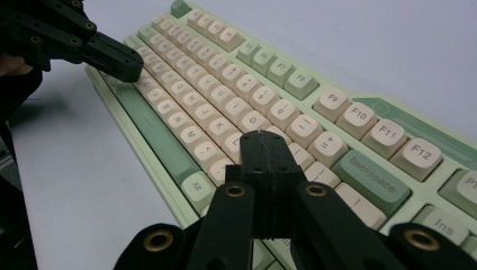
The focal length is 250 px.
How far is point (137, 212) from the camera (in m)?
0.175
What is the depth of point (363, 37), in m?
0.238
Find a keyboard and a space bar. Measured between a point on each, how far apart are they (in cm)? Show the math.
Keyboard: pixel (221, 87), depth: about 18.8 cm
Space bar: pixel (178, 161), depth: about 16.1 cm
Difference in the image plane: about 6.0 cm
Depth difference = 18.8 - 16.1 = 2.7 cm
Total distance = sqrt(difference in the image plane^2 + depth difference^2) = sqrt(6.0^2 + 2.7^2) = 6.6 cm
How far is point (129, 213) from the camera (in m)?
0.176
